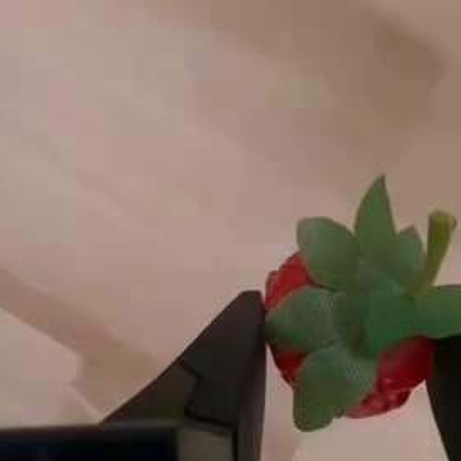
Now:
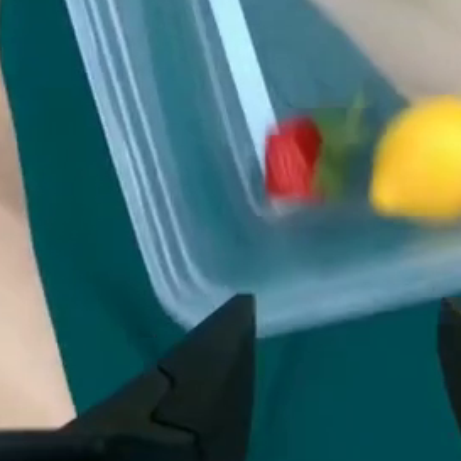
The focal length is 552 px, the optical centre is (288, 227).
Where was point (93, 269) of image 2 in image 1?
out of view
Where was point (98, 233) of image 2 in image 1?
out of view
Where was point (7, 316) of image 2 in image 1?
out of view
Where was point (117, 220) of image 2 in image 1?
out of view
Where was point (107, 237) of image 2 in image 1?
out of view
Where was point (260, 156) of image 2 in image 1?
out of view
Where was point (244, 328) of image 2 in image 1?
on the gripper
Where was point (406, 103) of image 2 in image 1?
out of view
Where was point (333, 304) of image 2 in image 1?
out of view
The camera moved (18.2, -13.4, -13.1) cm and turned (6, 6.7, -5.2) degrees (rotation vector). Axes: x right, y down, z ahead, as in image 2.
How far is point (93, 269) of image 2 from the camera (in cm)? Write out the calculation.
Same point in image 1: out of view, so can't triangulate
Estimated depth ≈ 24.2 cm
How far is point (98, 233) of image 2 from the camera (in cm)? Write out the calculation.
Same point in image 1: out of view, so can't triangulate
Estimated depth ≈ 24.0 cm
